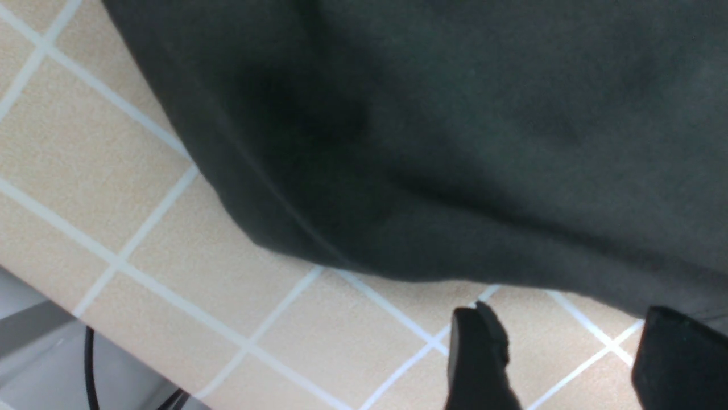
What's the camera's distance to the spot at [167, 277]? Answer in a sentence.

In camera coordinates, the spot at [167, 277] has a depth of 15.9 centimeters.

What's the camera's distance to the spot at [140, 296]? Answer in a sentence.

In camera coordinates, the spot at [140, 296] has a depth of 16.0 centimeters.

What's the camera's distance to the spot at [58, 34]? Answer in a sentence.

In camera coordinates, the spot at [58, 34] has a depth of 13.2 centimeters.

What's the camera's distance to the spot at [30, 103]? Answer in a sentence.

In camera coordinates, the spot at [30, 103] has a depth of 13.8 centimeters.

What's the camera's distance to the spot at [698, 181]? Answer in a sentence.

In camera coordinates, the spot at [698, 181] has a depth of 15.0 centimeters.

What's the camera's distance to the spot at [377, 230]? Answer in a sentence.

In camera coordinates, the spot at [377, 230] has a depth of 15.2 centimeters.

